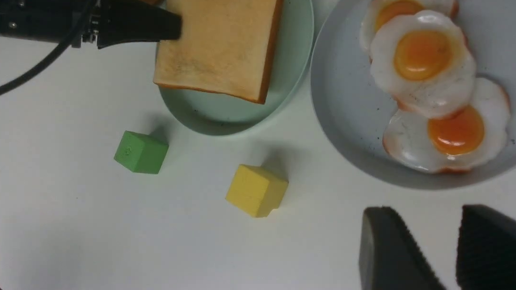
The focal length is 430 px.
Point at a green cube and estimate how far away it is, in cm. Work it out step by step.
Position in the image: (142, 150)
Endpoints: (119, 144), (162, 162)
Size in the image = √((162 - 119)² + (162 - 144)²) = 47 px
Physical size ≈ 4.9 cm
Distance = focal length × physical size / size in the image = 430 × 4.9 / 47 = 44.8 cm
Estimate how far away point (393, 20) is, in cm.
33.8
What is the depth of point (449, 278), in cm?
31.1
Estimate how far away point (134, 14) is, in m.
0.386
